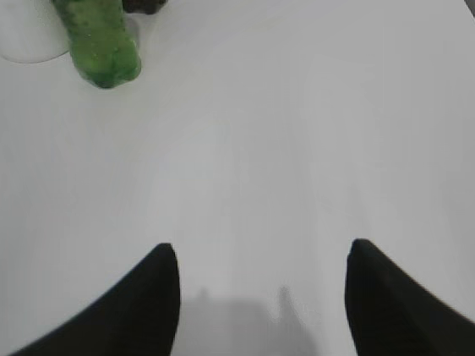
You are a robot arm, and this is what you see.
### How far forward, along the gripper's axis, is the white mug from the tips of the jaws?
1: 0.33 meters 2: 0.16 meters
1

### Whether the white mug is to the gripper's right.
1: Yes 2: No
2

